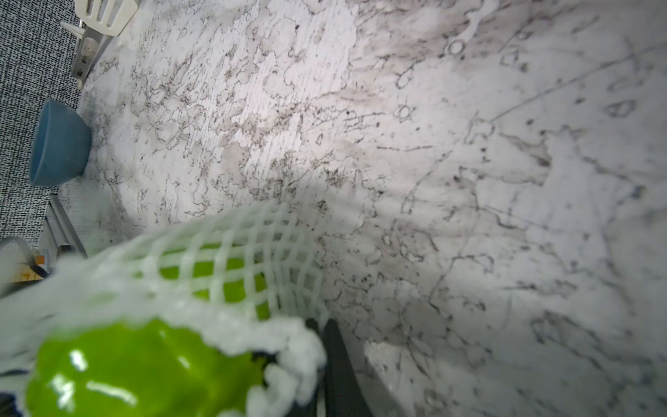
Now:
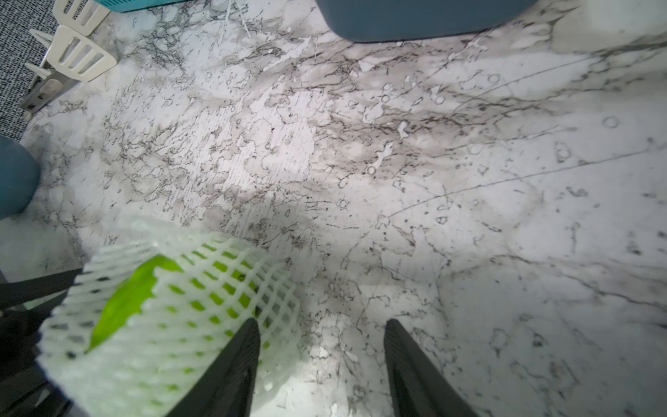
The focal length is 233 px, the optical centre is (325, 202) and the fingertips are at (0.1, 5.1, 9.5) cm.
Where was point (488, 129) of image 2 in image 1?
out of view
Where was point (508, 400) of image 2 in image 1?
out of view
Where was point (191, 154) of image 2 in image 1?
[207, 86]
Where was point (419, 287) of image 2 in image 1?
[560, 241]
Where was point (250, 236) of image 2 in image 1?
[273, 176]
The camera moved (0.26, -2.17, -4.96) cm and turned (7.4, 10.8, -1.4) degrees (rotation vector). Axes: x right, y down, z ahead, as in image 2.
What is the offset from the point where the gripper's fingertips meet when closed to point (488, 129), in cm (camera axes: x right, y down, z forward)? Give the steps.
Match in image 1: out of view, so can't triangulate
Depth by eye ≈ 13.1 cm
Right of the camera ≈ 9.2 cm
Down from the camera ≈ -3.8 cm
From the fingertips = (right, down, depth) - fingertips = (9.2, -3.8, 13.1) - (0.1, 5.1, 9.5) = (9.1, -8.9, 3.6) cm
Would the fingertips close on that exact spot? no
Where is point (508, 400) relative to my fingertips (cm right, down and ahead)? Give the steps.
Match in image 1: out of view, so can't triangulate
Depth by eye ≈ 10.2 cm
Right of the camera ≈ 8.0 cm
Down from the camera ≈ 8.1 cm
From the fingertips = (right, down, depth) - fingertips = (8.0, 8.1, 10.2) - (0.1, 5.1, 9.5) = (7.9, 3.0, 0.7) cm
Would the fingertips close on that exact spot? no
